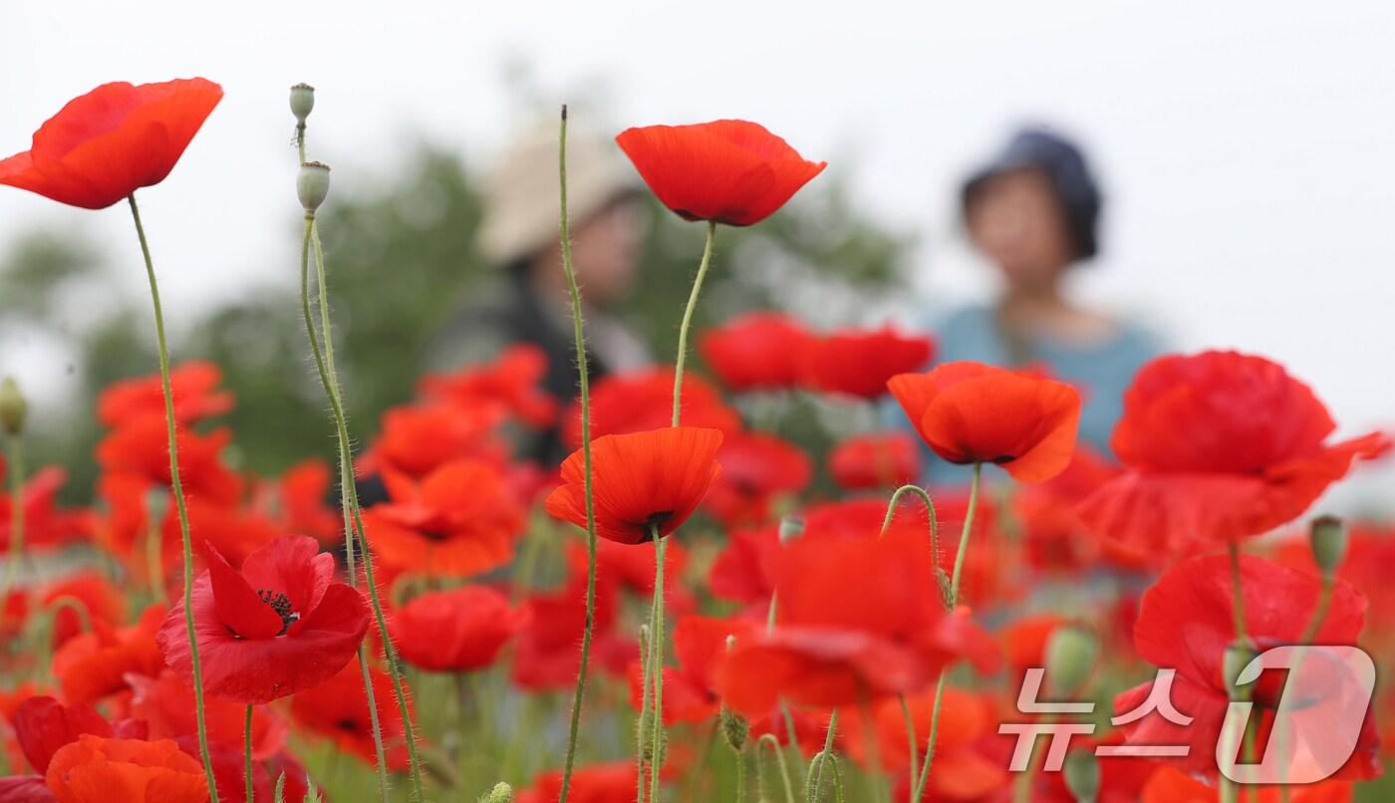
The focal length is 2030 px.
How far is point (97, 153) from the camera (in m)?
1.526
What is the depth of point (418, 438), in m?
2.183
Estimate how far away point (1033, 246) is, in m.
3.870
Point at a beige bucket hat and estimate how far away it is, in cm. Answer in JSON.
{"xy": [541, 187], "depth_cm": 385.0}
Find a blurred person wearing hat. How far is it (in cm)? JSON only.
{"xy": [541, 265], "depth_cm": 393.2}
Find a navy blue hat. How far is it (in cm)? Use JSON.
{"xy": [1060, 180], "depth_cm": 383.5}
